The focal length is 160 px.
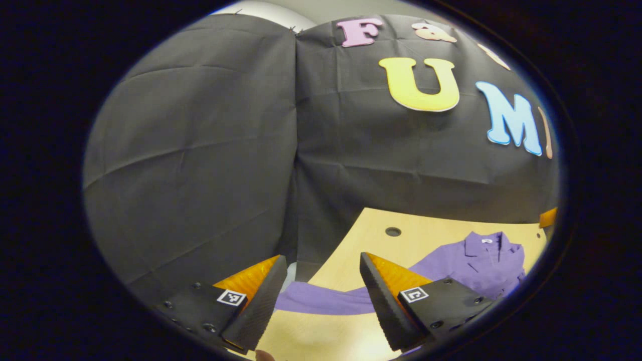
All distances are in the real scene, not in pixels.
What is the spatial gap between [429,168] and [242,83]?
0.982 meters

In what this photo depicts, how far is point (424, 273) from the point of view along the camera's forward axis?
0.968ft

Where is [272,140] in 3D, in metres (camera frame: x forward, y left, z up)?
(0.801, 0.262, 0.265)

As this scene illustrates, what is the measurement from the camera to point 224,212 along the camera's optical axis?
0.614m

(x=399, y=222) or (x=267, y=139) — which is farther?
(x=267, y=139)

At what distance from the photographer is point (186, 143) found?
44.8cm

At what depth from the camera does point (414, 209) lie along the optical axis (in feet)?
2.084

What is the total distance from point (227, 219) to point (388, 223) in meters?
0.690

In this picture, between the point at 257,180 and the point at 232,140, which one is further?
the point at 257,180

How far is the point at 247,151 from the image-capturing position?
2.270 feet

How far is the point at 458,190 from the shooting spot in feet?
1.615

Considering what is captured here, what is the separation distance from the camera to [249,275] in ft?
0.320

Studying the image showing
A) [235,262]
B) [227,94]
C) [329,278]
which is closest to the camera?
[329,278]

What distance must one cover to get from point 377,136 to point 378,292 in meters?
0.711

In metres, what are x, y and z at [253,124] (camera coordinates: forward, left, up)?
(0.690, 0.335, 0.334)

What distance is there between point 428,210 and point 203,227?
0.989 metres

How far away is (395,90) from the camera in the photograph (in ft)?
1.834

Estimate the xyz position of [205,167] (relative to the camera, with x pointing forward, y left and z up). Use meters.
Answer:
(0.532, 0.476, 0.077)

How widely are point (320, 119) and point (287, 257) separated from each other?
3.426 ft

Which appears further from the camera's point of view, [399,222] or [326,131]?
[326,131]

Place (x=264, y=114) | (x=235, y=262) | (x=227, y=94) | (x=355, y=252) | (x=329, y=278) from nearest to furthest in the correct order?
(x=329, y=278) < (x=355, y=252) < (x=227, y=94) < (x=235, y=262) < (x=264, y=114)

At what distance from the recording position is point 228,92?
53.9 centimetres

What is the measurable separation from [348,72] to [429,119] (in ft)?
1.617
